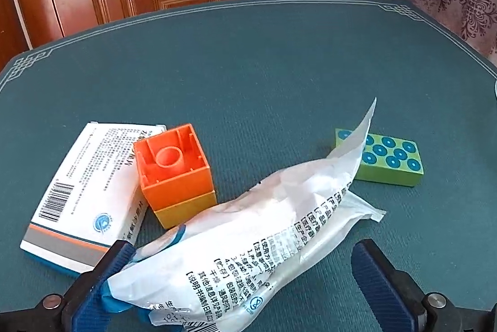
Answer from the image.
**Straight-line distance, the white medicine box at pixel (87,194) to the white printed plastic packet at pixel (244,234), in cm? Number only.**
10

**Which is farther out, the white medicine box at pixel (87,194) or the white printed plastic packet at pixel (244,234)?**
white medicine box

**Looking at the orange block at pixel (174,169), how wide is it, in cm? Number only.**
3

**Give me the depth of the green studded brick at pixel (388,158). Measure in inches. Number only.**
6

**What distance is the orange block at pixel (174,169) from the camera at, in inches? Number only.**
5

